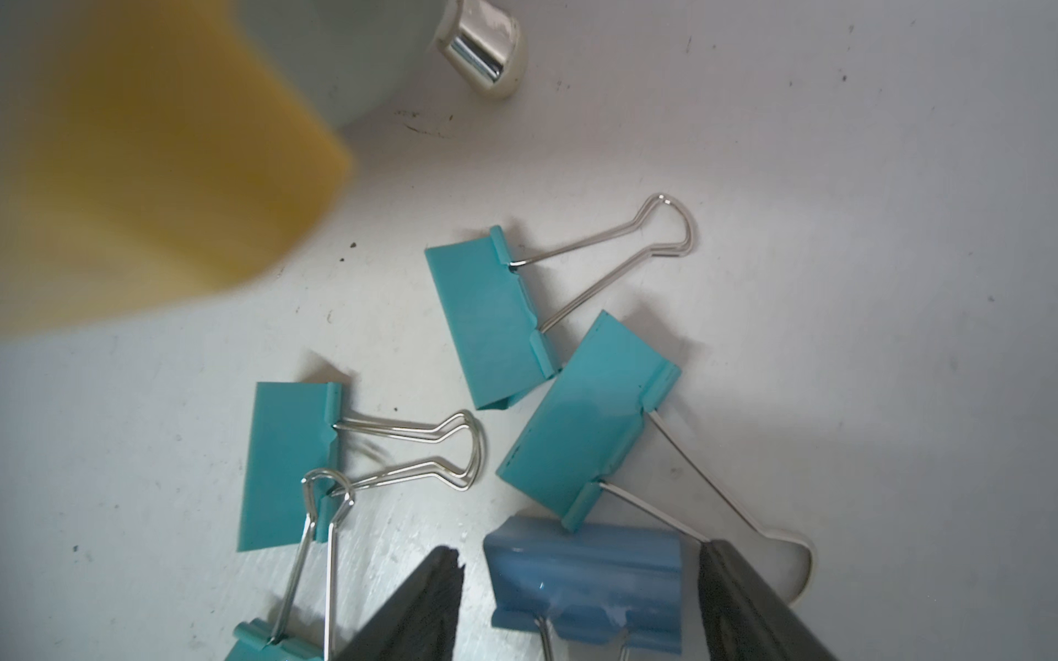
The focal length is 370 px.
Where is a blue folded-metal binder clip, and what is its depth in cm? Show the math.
Pixel: (585, 577)
Opposite edges: (489, 574), (682, 593)
Span in pixels = sqrt((682 - 489)**2 + (593 - 574)**2) = 194 px
True span ~ 4.6 cm
Depth = focal length * true span / span in pixels = 370 * 4.6 / 194 = 8.8 cm
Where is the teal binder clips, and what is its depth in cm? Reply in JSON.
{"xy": [590, 423], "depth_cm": 9.5}
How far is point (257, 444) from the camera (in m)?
0.116
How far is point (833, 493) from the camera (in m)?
0.090
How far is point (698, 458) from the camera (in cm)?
9.9
